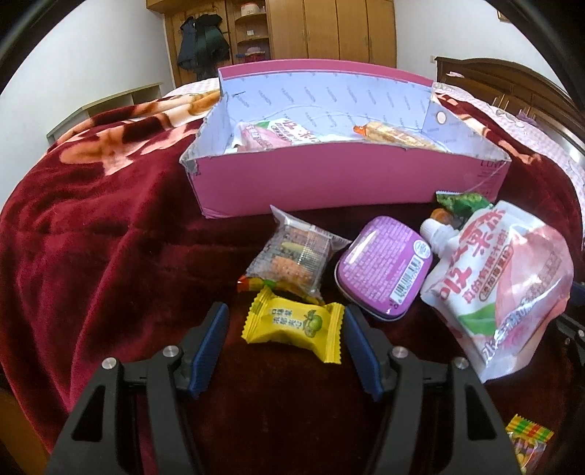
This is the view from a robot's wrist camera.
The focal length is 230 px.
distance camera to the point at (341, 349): 3.8 inches
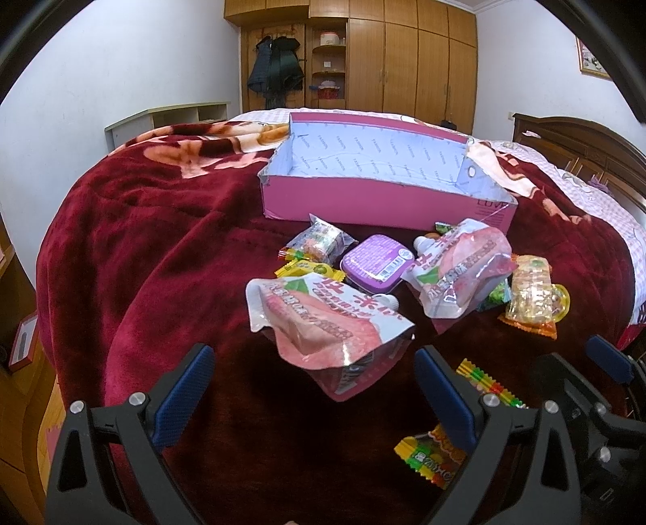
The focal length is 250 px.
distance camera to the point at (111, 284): 7.0 inches
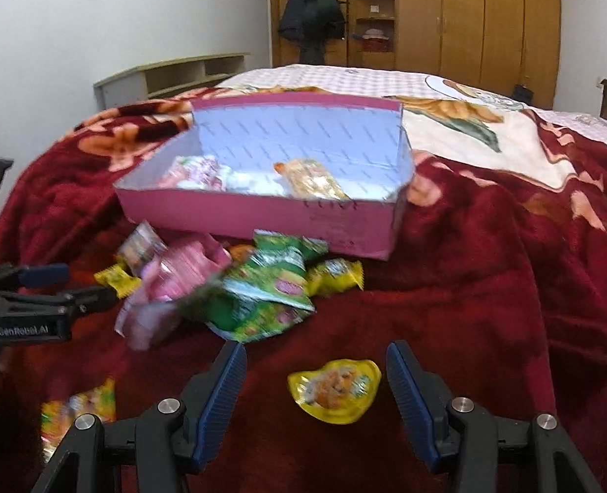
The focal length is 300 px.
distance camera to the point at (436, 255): 8.7 inches
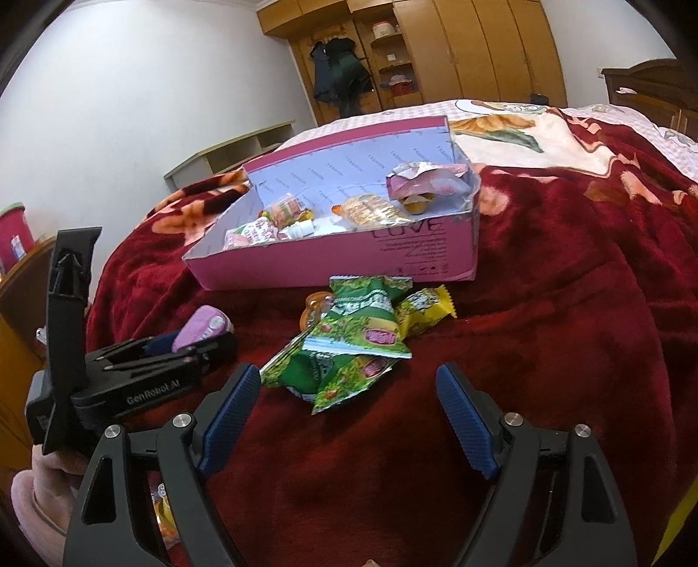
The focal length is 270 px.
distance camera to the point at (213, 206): 18.6 inches
